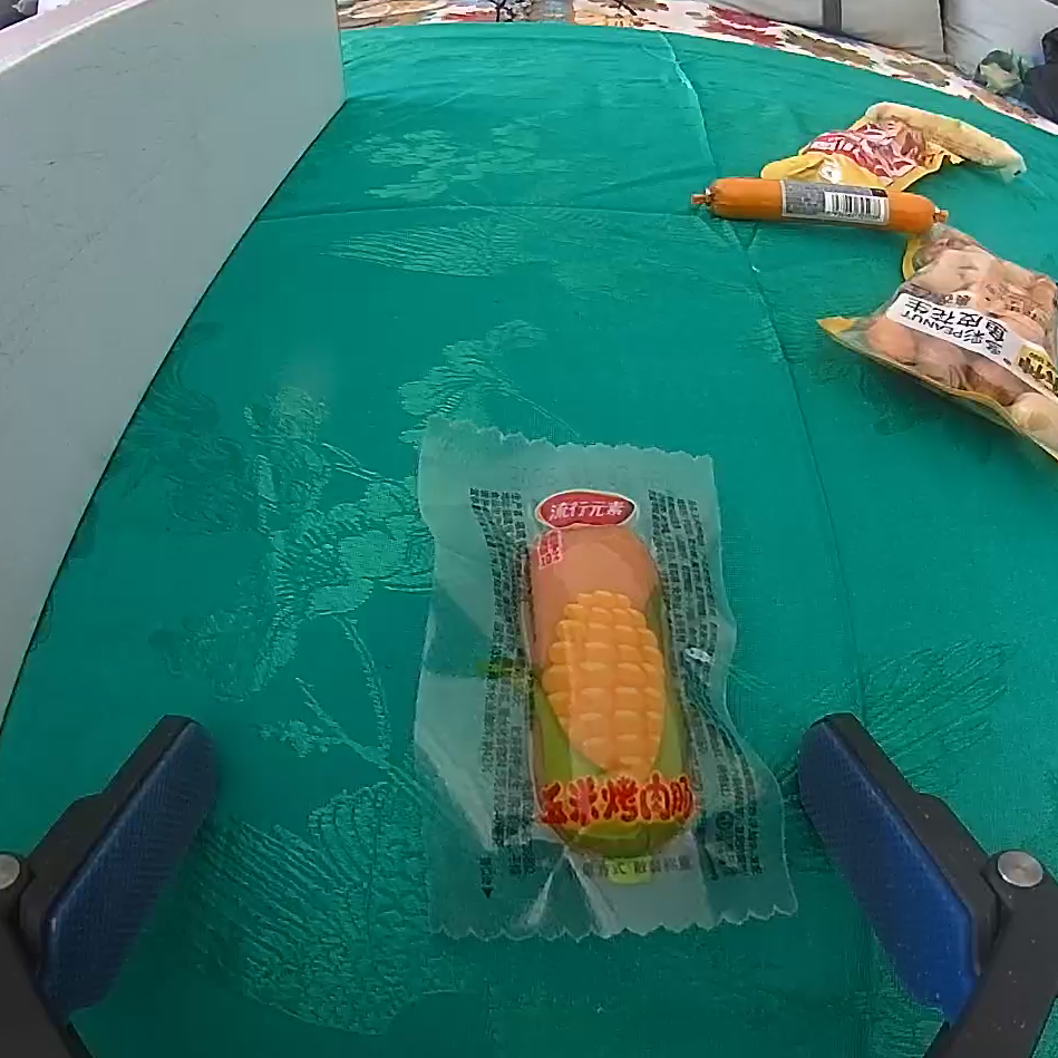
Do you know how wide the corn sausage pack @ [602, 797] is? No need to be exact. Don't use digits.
Six centimetres.

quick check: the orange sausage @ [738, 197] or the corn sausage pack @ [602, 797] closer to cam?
The corn sausage pack.

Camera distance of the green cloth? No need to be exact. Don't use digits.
Twenty-one centimetres.

